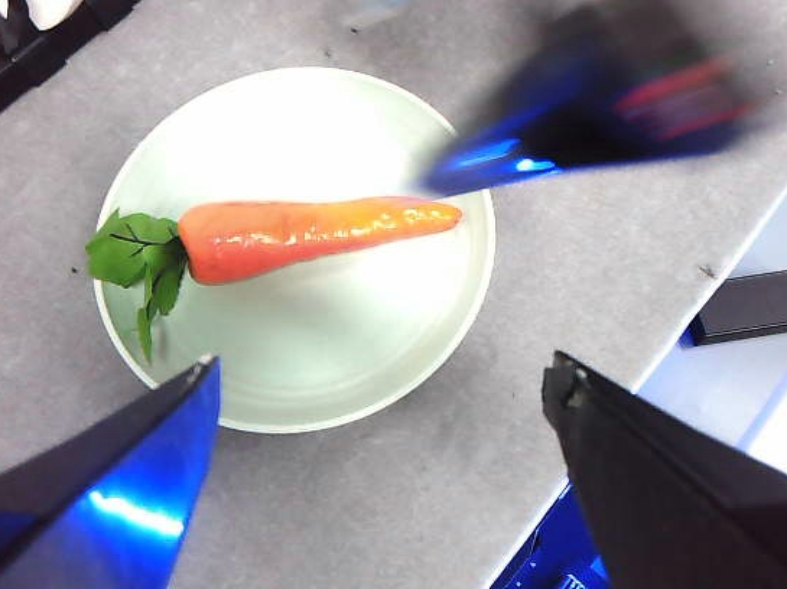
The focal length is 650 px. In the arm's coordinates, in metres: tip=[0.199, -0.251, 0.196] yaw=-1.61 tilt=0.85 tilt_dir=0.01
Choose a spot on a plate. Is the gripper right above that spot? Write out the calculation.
Plate: pixel (324, 339)
Spot straight below the gripper: (410, 497)
Error right in the image ≈ -0.041 m
Error up in the image ≈ 0.072 m
Image right, in the arm's axes = (cos(yaw), sin(yaw)) = (cos(-1.61), sin(-1.61)) = (-0.039, -0.999)
Image up, in the arm's axes = (-sin(yaw), cos(yaw)) = (0.999, -0.039)
Move = error right × image right + error up × image up = -0.041 × (-0.039, -0.999) + 0.072 × (0.999, -0.039) = (0.074, 0.038) m
Goal = tip + move = (0.199, -0.251) + (0.074, 0.038) = (0.273, -0.213) m
Length of the move = √(0.074² + 0.038²) = 0.083 m
Lined up (within 0.02 m)? 0.083 ≥ 0.02, so no
